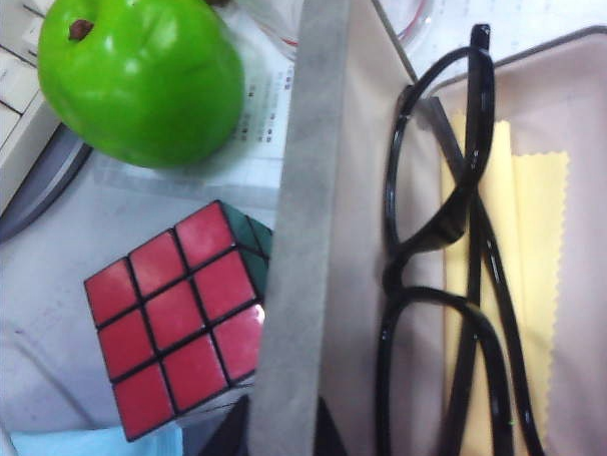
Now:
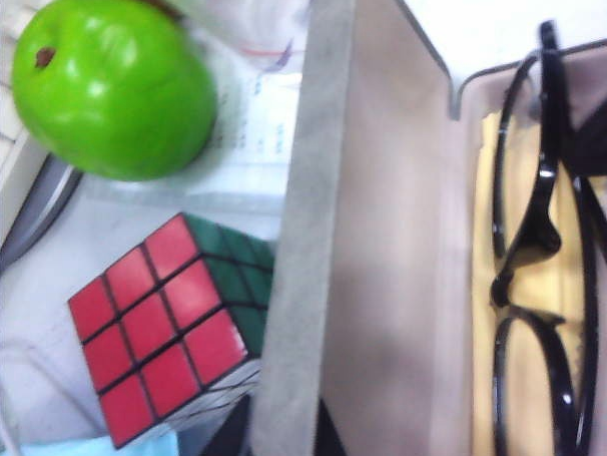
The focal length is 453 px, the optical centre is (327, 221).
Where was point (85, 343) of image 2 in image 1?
[101, 327]
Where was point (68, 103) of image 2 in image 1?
[101, 79]
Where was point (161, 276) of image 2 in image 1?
[193, 263]
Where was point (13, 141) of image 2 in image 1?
[20, 115]
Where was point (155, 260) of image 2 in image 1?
[187, 246]
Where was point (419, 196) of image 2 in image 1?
hidden
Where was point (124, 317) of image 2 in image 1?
[148, 303]
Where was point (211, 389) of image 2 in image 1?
[239, 384]
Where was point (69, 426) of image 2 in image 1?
[56, 416]
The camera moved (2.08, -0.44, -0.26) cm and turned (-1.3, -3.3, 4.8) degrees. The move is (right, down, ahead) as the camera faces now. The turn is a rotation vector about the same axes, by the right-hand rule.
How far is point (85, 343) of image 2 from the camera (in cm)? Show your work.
In image 1: (101, 327)
Lens distortion: small
Without the rotation = (101, 327) rotated by (1.3, 3.3, -4.8) degrees = (143, 330)
Disparity in x = 143 - 85 = 58 px
Pixels from centre = 143 - 327 = -184 px
Depth = (focal length · move right - pixels from centre · move ahead) / disparity = (453 · 2.08 - (-184) · (-0.26)) / 58 = (942.24 - 47.84) / 58 = 894.4 / 58 = 15.4 cm
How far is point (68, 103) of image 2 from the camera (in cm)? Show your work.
In image 1: (101, 79)
Lens distortion: small
Without the rotation = (101, 79) rotated by (1.3, 3.3, -4.8) degrees = (120, 90)
Disparity in x = 120 - 68 = 52 px
Pixels from centre = 120 - 327 = -207 px
Depth = (focal length · move right - pixels from centre · move ahead) / disparity = (453 · 2.08 - (-207) · (-0.26)) / 52 = (942.24 - 53.82) / 52 = 888.42 / 52 = 17.1 cm
